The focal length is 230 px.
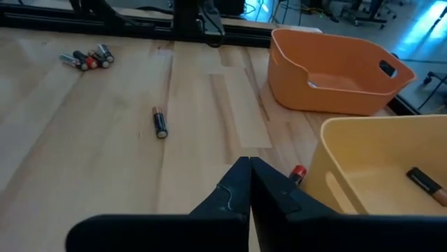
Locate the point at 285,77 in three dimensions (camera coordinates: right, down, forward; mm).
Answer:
(86, -72, 323)

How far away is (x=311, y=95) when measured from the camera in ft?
1.067

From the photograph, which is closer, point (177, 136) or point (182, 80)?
point (177, 136)

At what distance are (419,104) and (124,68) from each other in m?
2.675

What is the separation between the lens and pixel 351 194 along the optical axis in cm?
15.7

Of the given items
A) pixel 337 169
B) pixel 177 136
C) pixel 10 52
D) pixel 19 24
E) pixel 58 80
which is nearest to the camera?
pixel 337 169

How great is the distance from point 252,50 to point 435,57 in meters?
3.960

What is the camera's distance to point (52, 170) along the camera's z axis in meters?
0.224

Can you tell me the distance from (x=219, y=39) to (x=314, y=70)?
211mm

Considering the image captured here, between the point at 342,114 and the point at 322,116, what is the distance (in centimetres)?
3.7

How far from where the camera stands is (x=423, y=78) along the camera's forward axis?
8.368 ft

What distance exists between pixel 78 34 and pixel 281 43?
394 mm

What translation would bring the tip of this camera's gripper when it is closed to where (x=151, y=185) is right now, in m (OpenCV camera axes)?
(-0.084, 0.039, 0.117)

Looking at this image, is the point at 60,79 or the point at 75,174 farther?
the point at 60,79

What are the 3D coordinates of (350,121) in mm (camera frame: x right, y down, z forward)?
(123, -6, 221)

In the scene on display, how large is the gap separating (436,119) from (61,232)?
1.246 feet

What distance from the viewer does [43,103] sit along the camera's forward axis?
0.953ft

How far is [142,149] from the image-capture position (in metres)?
0.257

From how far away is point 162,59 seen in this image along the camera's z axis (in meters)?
0.416

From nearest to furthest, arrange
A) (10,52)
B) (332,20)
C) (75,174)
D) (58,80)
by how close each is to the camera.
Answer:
(75,174) < (58,80) < (10,52) < (332,20)

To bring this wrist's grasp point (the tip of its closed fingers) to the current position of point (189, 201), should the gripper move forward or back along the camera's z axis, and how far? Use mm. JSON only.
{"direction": "forward", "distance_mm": 110}

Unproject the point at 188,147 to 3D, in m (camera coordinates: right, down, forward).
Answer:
(-0.043, 0.024, 0.270)

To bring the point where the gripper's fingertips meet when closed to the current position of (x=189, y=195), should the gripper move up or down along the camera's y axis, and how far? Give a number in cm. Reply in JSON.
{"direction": "down", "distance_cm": 4.8}

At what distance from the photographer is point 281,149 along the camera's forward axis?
288mm

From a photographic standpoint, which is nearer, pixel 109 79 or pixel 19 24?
pixel 109 79

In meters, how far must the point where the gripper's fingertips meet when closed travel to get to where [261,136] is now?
0.197

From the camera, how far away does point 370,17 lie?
3.881 meters
